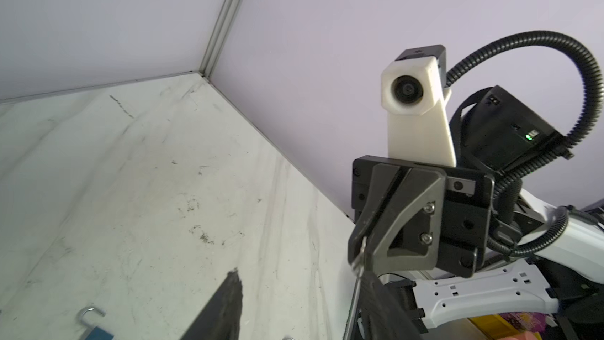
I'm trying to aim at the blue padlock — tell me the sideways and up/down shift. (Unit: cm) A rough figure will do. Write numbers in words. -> left: twenty-five centimetres, down: twenty-three centimetres
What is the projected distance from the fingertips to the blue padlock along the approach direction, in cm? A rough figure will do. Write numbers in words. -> ten centimetres
